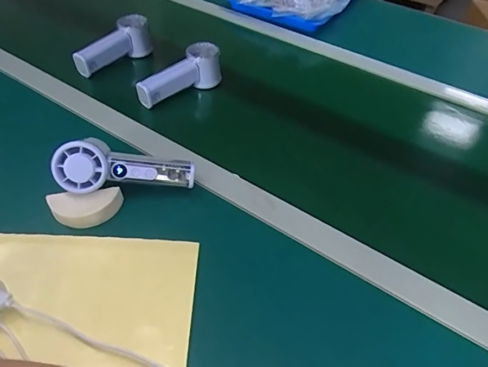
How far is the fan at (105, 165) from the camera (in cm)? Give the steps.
Opposite edges: (50, 165), (194, 166)
Actual size ≈ 17.2 cm
Size in the image = sqrt((194 - 50)^2 + (166 - 165)^2) = 144 px
Focal length ≈ 380 px
Depth = focal length * actual size / size in the image = 380 * 17.2 / 144 = 45.4 cm
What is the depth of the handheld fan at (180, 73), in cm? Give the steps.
Opposite edges: (135, 88), (219, 60)
Actual size ≈ 14.3 cm
Size in the image = sqrt((219 - 135)^2 + (88 - 60)^2) = 89 px
Depth = focal length * actual size / size in the image = 380 * 14.3 / 89 = 61.1 cm
